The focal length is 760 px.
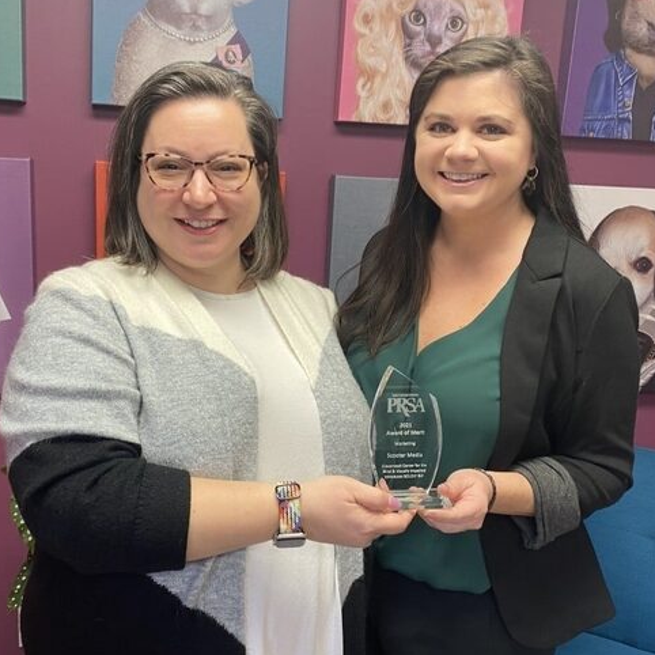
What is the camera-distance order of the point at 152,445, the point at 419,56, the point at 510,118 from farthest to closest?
the point at 419,56
the point at 510,118
the point at 152,445

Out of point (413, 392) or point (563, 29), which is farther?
point (563, 29)

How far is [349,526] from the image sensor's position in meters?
1.02

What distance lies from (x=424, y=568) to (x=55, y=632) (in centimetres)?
59

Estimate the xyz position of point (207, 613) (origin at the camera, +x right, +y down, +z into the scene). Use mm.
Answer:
(-171, 406, 1065)

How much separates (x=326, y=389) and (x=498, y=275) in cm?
35

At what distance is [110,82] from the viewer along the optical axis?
1677 mm

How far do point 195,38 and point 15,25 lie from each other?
0.38 metres

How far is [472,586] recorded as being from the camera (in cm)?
125

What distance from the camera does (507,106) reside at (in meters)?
1.22

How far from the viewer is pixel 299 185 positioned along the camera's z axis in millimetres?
1837

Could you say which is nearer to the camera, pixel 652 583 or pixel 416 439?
pixel 416 439

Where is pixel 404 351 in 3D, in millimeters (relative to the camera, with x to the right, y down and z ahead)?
(130, 40, 1290)

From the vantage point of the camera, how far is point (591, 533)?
6.21 ft

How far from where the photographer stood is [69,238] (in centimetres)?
176

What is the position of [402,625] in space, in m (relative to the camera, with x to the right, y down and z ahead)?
(0.13, 0.51, 1.29)

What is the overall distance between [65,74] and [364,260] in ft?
2.64

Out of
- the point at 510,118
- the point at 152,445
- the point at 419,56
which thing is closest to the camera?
the point at 152,445

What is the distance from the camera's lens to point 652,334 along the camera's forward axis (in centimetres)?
209

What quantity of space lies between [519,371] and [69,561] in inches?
28.1

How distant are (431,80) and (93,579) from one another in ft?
3.08

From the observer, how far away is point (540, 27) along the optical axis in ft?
6.15

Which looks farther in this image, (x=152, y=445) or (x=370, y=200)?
(x=370, y=200)
